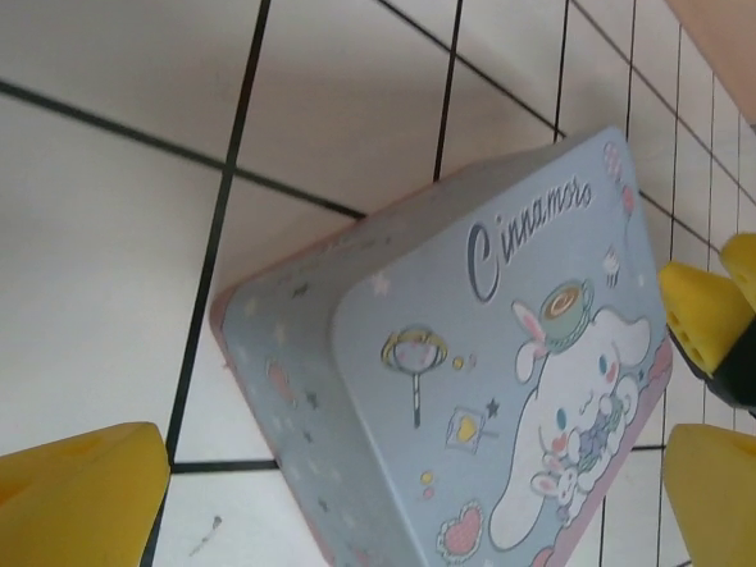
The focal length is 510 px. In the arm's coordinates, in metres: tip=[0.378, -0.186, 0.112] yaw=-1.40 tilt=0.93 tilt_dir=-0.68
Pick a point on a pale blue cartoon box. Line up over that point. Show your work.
Pale blue cartoon box: at (454, 367)
Spot straight below the gripper: (196, 387)
Error right in the picture ~ 0.041 m
Error up in the picture ~ 0.009 m
Picture right, in the arm's axes = (cos(yaw), sin(yaw)) = (cos(-1.40), sin(-1.40)) = (0.170, -0.985)
Picture up, in the arm's axes = (-sin(yaw), cos(yaw)) = (0.985, 0.170)
Move = error right * picture right + error up * picture up = 0.041 * (0.170, -0.985) + 0.009 * (0.985, 0.170) = (0.016, -0.039) m
New position = tip + move = (0.378, -0.186) + (0.016, -0.039) = (0.394, -0.225) m
Distance to move = sqrt(0.016**2 + (-0.039)**2) = 0.042 m
Lined up to begin with (within 0.02 m)? 0.042 >= 0.02, so no
